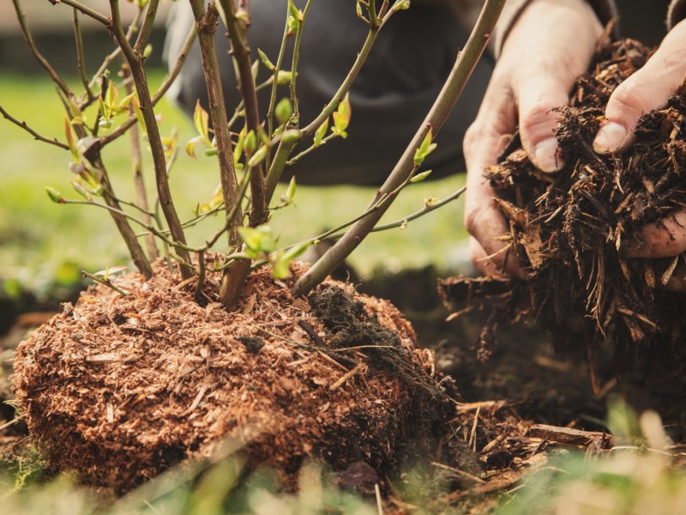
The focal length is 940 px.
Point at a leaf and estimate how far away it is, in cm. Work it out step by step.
Location: (201, 123)
Edges: (196, 102), (207, 146)
Size in pixels = √((207 - 196)² + (146 - 102)²) = 45 px
Actual size ≈ 2.4 cm
Distance = focal length × actual size / size in pixels = 940 × 2.4 / 45 = 50.1 cm
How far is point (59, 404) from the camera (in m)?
0.488
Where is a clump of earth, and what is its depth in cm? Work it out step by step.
Location: (226, 378)
Edges: (14, 382), (442, 385)
Size in pixels = √((442 - 14)² + (385 - 382)²) = 428 px
Actual size ≈ 22.2 cm
Distance = focal length × actual size / size in pixels = 940 × 22.2 / 428 = 48.8 cm
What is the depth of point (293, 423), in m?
0.466
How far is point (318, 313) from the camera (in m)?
0.524
